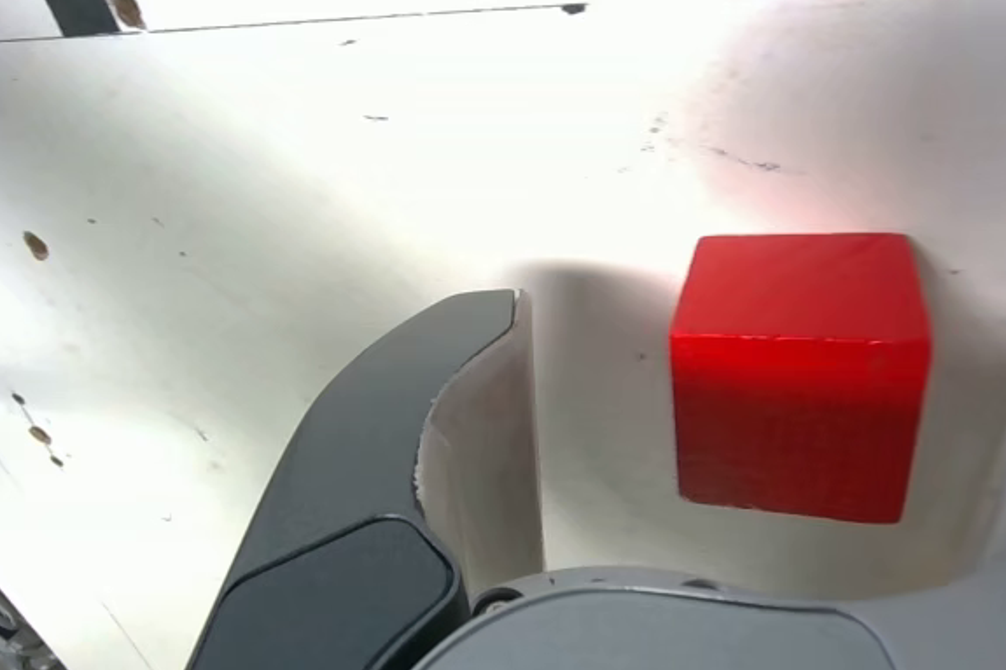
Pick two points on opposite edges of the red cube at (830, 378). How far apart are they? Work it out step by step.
Real span ≈ 3.7 cm
Edges: (672, 378), (926, 378)
Apparent span = 926 − 672 = 254 px
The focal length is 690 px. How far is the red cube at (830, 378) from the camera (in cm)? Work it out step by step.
Distance = focal length × real span / apparent span = 690 × 3.7 / 254 = 10.1 cm
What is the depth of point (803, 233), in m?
0.138
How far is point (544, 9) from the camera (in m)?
0.131
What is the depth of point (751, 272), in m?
0.124
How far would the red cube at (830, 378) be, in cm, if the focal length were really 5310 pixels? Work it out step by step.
Distance = focal length × real span / apparent span = 5310 × 3.7 / 254 = 77.4 cm
